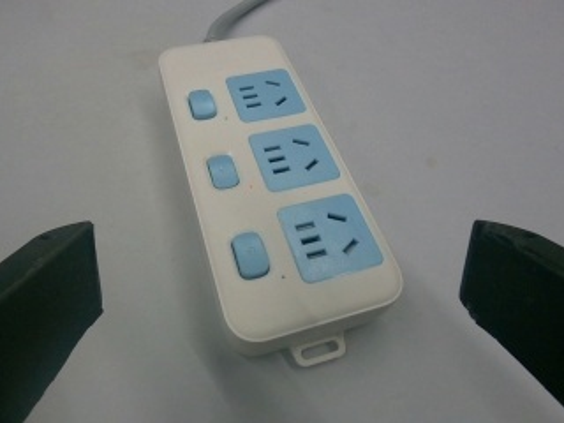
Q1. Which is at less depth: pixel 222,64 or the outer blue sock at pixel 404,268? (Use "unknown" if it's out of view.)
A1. unknown

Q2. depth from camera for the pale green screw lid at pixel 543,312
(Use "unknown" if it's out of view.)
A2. unknown

Q3. If you measured straight from the power strip at pixel 279,189 to pixel 393,221 with a ruler, what would you get? (Use "unknown" if it's out of view.)
A3. ~6.7 cm.

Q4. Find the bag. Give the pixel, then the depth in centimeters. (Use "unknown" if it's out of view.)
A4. unknown

